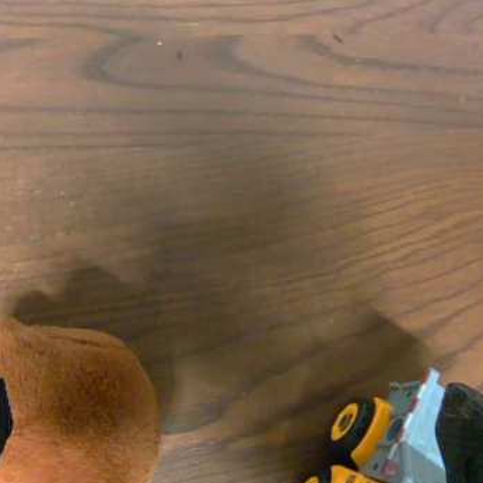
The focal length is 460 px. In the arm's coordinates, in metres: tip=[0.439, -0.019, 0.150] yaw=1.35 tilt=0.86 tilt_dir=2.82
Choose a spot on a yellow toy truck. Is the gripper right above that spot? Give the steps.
Yellow toy truck: at (389, 448)
Where the gripper would land: (181, 441)
Gap right in the image ≈ 0.087 m
Gap up in the image ≈ -0.004 m
Image right, in the arm's axes = (cos(yaw), sin(yaw)) = (cos(1.35), sin(1.35)) = (0.219, 0.976)
Image up, in the arm's axes = (-sin(yaw), cos(yaw)) = (-0.976, 0.219)
Move = gap right · image right + gap up · image up = 0.087 · (0.219, 0.976) + (-0.004) · (-0.976, 0.219) = (0.023, 0.084) m
Target = tip + move = (0.439, -0.019) + (0.023, 0.084) = (0.462, 0.065) m
Distance to move = √(0.023² + 0.084²) = 0.087 m
Lined up (within 0.02 m)? 0.087 ≥ 0.02, so no
